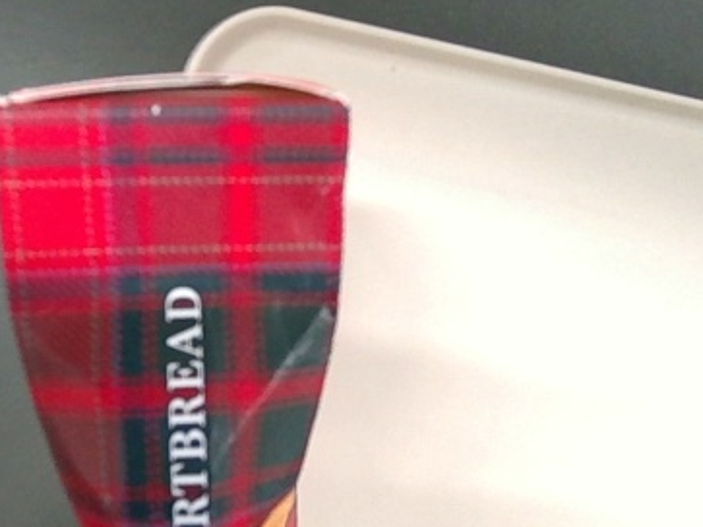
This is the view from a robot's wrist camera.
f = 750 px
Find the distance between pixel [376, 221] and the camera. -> 30 cm
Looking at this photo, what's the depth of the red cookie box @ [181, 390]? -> 8 cm
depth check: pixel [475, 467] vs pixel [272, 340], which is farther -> pixel [475, 467]
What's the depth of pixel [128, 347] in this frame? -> 8 cm
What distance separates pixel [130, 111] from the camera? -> 8 cm
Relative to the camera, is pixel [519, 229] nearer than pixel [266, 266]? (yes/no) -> no
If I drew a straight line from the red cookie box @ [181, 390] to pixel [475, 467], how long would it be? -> 25 cm
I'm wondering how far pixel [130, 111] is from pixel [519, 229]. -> 25 cm
